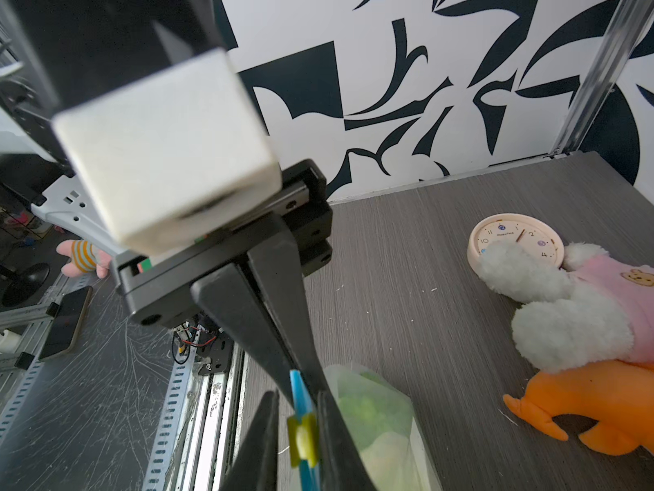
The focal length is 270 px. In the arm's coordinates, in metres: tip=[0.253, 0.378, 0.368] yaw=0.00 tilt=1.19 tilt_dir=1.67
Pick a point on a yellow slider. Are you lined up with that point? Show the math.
Yellow slider: at (303, 438)
Going straight down, the gripper lands at: (369, 479)
Gap right in the image: about -0.002 m
Gap up in the image: about -0.009 m (measured parallel to the ground, though from here the point appears above the landing spot)
Image right, in the arm's axes = (cos(yaw), sin(yaw)) = (cos(0.00), sin(0.00)) = (1.000, 0.000)
Image up, in the arm's axes = (-sin(yaw), cos(yaw)) = (0.000, 1.000)
Move = gap right * image right + gap up * image up = -0.002 * (1.000, 0.000) + (-0.009) * (0.000, 1.000) = (-0.002, -0.009) m
Goal = tip + move = (0.253, 0.378) + (-0.002, -0.009) = (0.251, 0.369) m
Distance to move = sqrt((-0.002)^2 + (-0.009)^2) = 0.009 m
Lined up (within 0.02 m)? 0.009 < 0.02, so yes
